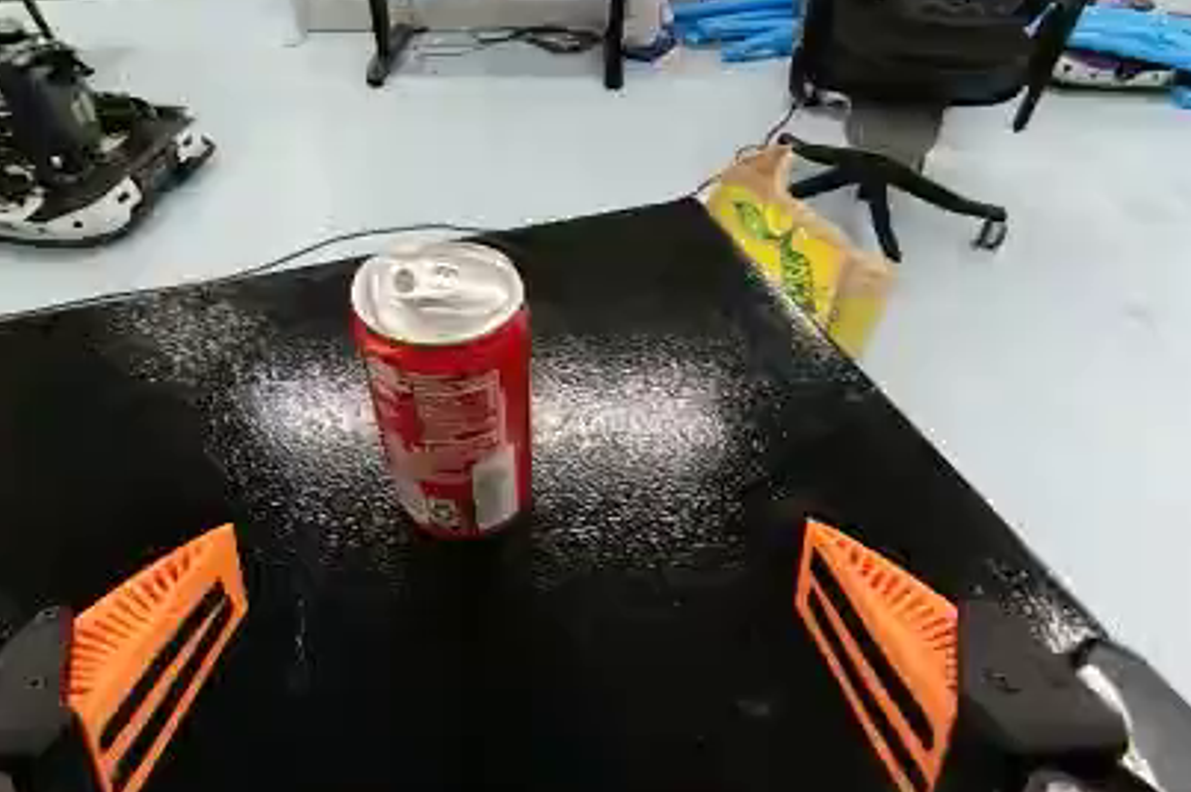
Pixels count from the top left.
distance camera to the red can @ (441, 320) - 21.6 centimeters
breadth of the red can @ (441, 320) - 5.1 centimeters
